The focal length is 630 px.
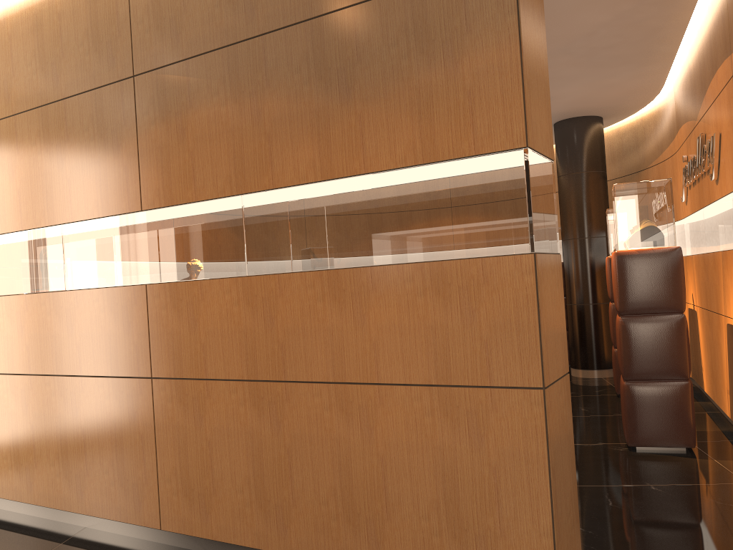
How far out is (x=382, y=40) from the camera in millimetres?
2720

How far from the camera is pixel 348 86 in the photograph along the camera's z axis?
2.81 metres

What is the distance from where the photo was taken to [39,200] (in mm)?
3958

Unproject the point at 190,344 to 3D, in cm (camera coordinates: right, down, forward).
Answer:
(-92, 37, 333)

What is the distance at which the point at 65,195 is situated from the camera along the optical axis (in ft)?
12.5

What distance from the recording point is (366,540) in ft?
9.23

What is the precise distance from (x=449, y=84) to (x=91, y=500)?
122 inches

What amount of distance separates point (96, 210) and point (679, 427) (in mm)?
4212

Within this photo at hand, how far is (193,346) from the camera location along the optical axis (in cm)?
332

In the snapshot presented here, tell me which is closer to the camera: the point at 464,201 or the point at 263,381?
the point at 464,201

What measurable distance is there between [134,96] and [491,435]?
2.60 meters

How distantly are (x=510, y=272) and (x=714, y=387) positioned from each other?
14.0ft

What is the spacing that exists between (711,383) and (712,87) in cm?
268

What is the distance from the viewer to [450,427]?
2.60 meters

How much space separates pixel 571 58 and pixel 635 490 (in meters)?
3.83

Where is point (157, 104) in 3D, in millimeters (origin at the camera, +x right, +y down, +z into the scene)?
(-1122, -914, 3413)

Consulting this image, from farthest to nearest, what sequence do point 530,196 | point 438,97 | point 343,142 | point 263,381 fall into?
point 263,381 > point 343,142 > point 438,97 > point 530,196

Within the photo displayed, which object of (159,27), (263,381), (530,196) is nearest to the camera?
(530,196)

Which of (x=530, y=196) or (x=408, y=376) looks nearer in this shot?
(x=530, y=196)

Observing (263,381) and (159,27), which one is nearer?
(263,381)

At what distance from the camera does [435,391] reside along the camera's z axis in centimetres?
263

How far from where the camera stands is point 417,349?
267cm

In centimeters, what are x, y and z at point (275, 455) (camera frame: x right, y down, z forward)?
(-44, 87, 306)
